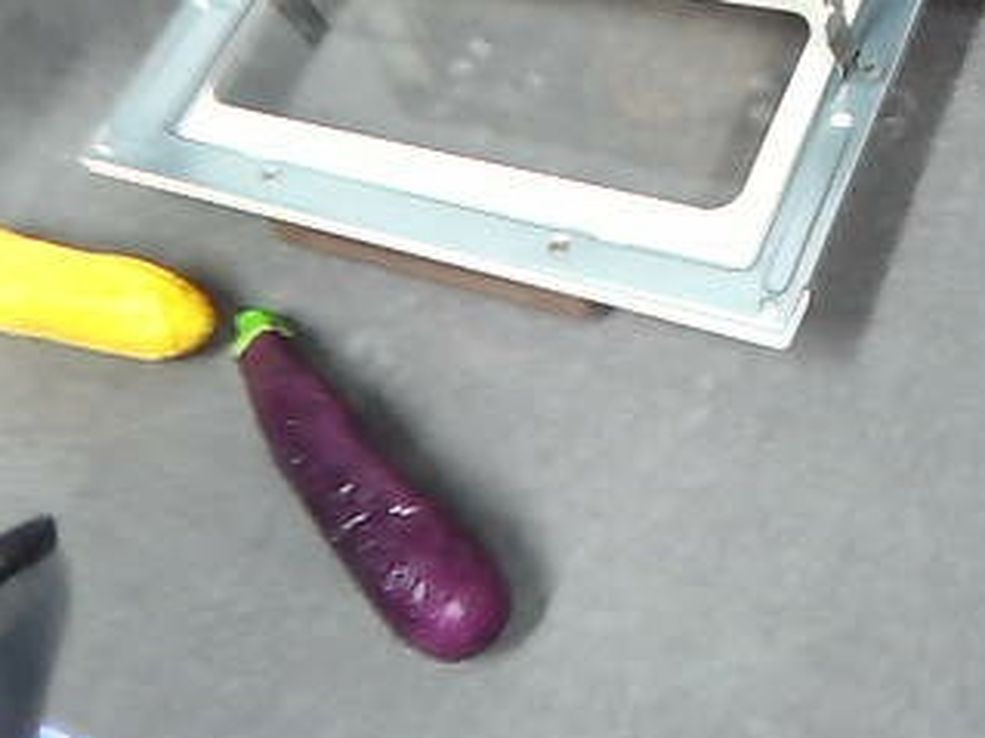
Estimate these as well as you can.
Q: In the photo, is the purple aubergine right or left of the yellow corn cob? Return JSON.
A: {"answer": "right"}
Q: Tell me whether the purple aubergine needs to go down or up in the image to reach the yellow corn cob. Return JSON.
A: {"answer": "up"}
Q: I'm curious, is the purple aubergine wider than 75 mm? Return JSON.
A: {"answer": false}
